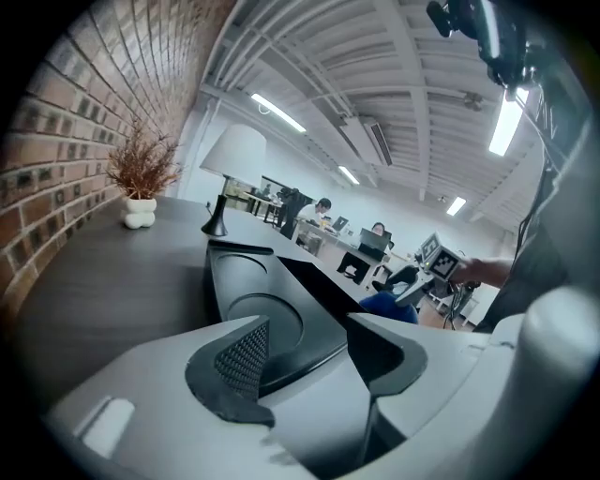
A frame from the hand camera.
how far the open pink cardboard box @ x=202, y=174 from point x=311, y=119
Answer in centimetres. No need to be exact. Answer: not in frame
Work out how far the tray @ x=272, y=314 is from the camera's viewpoint. Answer in centimetres. No need to be exact. Answer: 15 centimetres
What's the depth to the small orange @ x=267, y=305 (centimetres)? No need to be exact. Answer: small orange not found
In this picture, how far from the camera is point x=265, y=284 (centimetres)? No need to be exact. Answer: 19 centimetres
Can you see whether point x=275, y=246 or point x=288, y=156 is farther from the camera? Answer: point x=288, y=156
